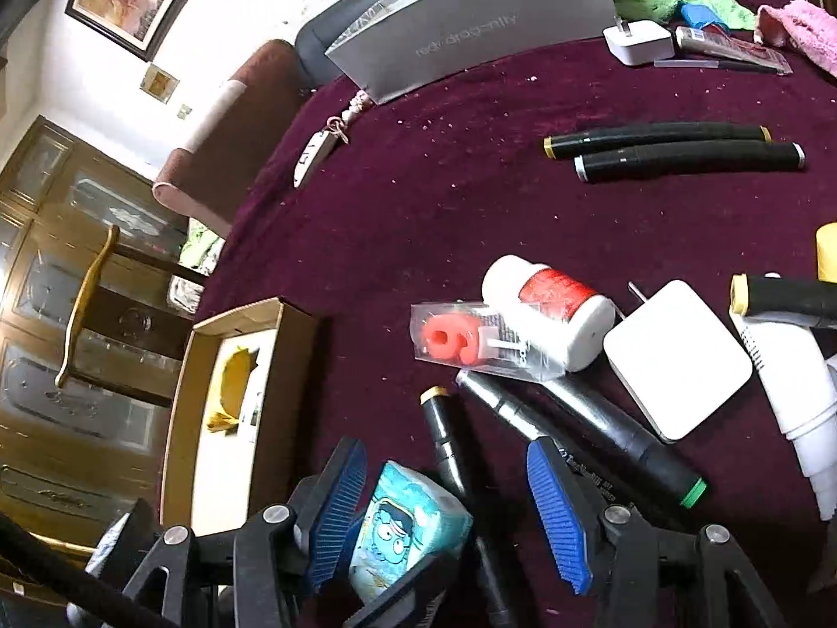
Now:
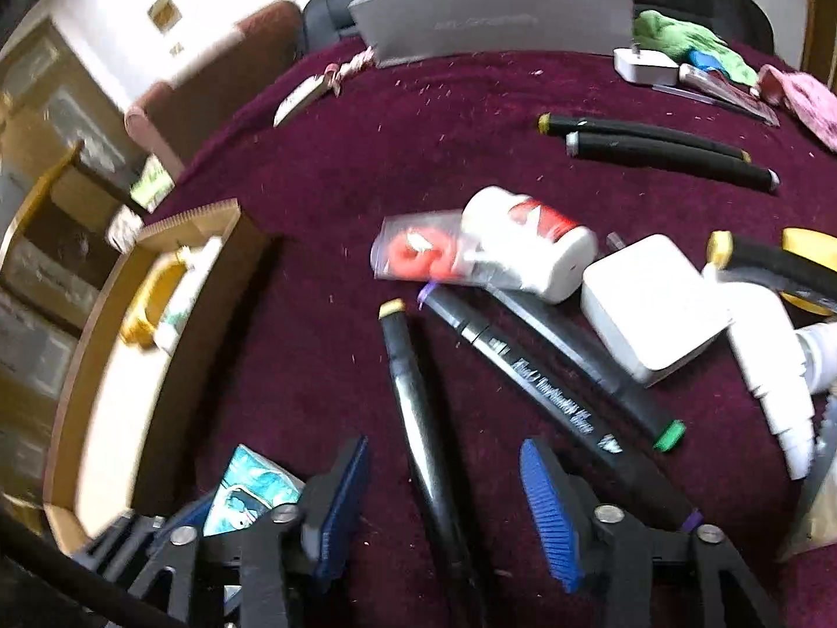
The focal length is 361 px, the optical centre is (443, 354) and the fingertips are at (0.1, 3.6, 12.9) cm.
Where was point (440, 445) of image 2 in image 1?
[483, 504]
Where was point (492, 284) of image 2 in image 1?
[517, 364]
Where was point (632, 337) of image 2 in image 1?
[652, 407]
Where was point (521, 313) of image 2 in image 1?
[548, 385]
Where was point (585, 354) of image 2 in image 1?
[611, 422]
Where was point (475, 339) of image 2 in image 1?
[511, 417]
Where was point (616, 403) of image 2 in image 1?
[642, 469]
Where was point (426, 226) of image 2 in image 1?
[450, 311]
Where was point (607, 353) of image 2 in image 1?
[631, 420]
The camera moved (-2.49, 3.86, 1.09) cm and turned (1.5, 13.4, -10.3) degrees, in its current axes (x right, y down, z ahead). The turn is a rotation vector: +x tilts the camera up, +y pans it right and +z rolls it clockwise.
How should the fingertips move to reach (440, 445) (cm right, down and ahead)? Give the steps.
Match in image 1: (483, 504)
Lens distortion: too large to triangulate
Depth by eye ≈ 13.0 cm
Right of the camera = (x − centre x) × depth / focal length = (440 − 443) × 13.0 / 361 = -0.1 cm
Down from the camera = (y − centre y) × depth / focal length = (445 − 354) × 13.0 / 361 = 3.3 cm
Offset = (right, down, depth) − fingertips = (-0.1, 3.3, 13.0) − (0.1, 3.6, 12.9) = (-0.2, -0.3, 0.1) cm
Would closing now pinch that exact spot? yes
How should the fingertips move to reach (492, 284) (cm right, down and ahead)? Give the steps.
Match in image 1: (517, 364)
Lens distortion: small
Without the rotation = (517, 364) rotated by (-1.5, -13.4, 10.3) degrees = (428, 379)
Disparity in y = 379 − 284 = 95 px
Pixels from centre = 379 − 354 = 25 px
Depth = (focal length × move down − pixels from centre × move ahead) / disparity = (361 × 3.86 − 25 × 1.09) / 95 = (1393.46 − 27.25) / 95 = 1366.21 / 95 = 14.4 cm
Right of the camera = (x − centre x) × depth / focal length = (492 − 443) × 14.4 / 361 = 2.0 cm
Down from the camera = (y − centre y) × depth / focal length = (284 − 354) × 14.4 / 361 = -2.8 cm
Offset = (right, down, depth) − fingertips = (2.0, -2.8, 14.4) − (0.1, 3.6, 12.9) = (1.9, -6.4, 1.5) cm
Would closing now pinch that exact spot? no
